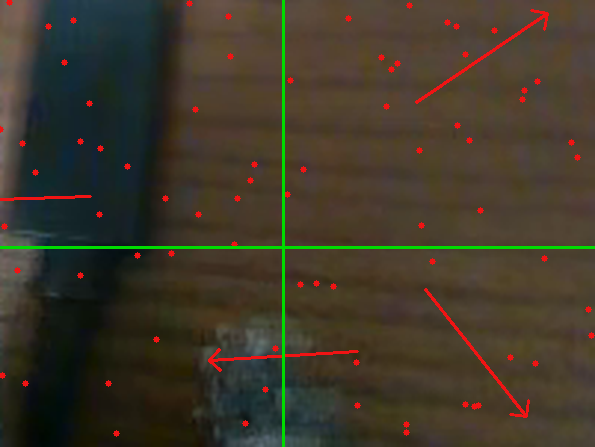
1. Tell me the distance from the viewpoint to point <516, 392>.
approx. 104 millimetres
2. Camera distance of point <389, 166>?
approx. 106 millimetres
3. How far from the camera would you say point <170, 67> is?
approx. 106 millimetres
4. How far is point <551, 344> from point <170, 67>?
approx. 48 millimetres
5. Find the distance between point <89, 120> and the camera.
approx. 101 millimetres
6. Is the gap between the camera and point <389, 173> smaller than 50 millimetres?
no
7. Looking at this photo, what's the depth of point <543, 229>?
approx. 106 millimetres
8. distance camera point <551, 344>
approx. 105 millimetres
